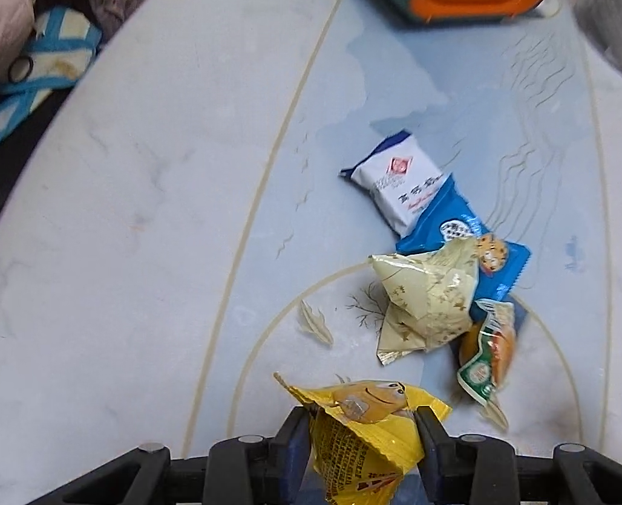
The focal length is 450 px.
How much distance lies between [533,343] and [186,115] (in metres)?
0.31

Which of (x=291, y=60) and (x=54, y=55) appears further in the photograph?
(x=54, y=55)

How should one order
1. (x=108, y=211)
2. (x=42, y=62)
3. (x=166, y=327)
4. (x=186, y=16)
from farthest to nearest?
(x=42, y=62), (x=186, y=16), (x=108, y=211), (x=166, y=327)

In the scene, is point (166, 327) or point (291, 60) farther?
point (291, 60)

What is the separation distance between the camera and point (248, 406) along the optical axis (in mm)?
257

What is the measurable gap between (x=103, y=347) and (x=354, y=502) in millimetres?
193

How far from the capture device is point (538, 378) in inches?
11.11

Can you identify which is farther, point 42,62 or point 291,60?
point 42,62

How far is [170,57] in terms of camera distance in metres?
0.35

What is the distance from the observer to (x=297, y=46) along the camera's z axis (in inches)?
14.68

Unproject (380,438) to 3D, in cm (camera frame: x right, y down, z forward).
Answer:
(1.9, 5.2, 11.8)

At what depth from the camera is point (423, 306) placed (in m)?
0.24

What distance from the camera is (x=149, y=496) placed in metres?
0.07

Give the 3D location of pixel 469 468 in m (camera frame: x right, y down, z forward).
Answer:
(0.037, 0.051, 0.094)

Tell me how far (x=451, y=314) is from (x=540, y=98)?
0.931 ft

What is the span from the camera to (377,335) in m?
0.28

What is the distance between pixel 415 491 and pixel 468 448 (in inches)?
7.00

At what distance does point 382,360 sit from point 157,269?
155 mm

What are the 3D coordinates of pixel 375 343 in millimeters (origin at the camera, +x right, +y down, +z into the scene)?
(40, 57, 280)

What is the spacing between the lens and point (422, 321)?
0.809ft

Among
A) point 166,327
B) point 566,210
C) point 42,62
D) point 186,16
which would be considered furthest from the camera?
point 42,62

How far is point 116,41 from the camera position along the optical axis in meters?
0.36
